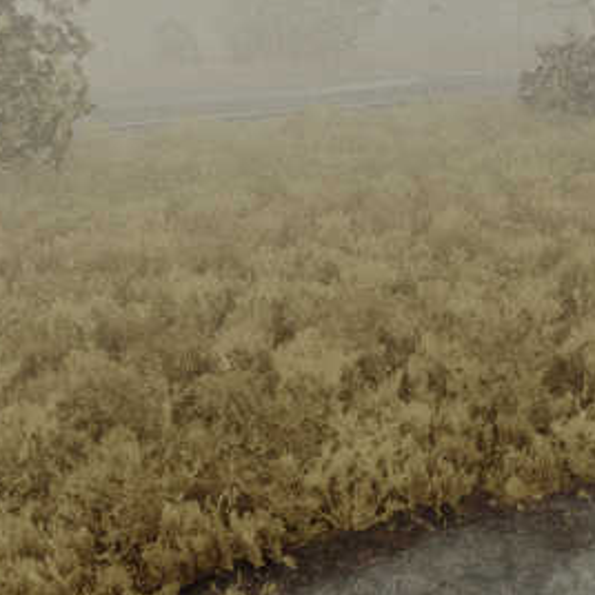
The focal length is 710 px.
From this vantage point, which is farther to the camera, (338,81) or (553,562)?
(338,81)

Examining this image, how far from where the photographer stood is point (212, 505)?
463 cm

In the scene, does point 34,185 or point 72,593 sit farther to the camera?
point 34,185

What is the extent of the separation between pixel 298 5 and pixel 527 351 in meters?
26.8

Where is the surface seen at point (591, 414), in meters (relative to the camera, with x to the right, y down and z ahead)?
(2.26, 0.89, 5.14)

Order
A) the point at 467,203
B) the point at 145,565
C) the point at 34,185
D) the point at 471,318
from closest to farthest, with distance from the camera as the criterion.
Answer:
the point at 145,565 < the point at 471,318 < the point at 467,203 < the point at 34,185

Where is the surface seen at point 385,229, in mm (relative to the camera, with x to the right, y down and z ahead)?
(1225, -912, 9417)

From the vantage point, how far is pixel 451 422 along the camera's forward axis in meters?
5.25

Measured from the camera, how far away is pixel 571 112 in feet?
51.1

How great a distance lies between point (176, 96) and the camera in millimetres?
21951

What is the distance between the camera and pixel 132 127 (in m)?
18.4

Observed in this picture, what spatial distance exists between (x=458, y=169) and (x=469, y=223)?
269cm

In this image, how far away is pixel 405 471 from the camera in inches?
182

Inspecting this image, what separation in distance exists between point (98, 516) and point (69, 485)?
29 cm

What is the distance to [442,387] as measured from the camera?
6.20 meters

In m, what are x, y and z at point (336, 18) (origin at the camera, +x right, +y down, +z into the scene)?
(1.79, -11.63, 29.46)

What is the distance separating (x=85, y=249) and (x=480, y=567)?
19.8 feet

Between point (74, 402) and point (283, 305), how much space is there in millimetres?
2299

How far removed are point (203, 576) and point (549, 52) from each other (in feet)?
45.6

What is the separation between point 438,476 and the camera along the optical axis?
487 cm

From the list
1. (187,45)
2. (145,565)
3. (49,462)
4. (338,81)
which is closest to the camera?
(145,565)

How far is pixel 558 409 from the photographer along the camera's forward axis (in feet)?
17.6

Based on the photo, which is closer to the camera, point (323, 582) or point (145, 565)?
point (323, 582)
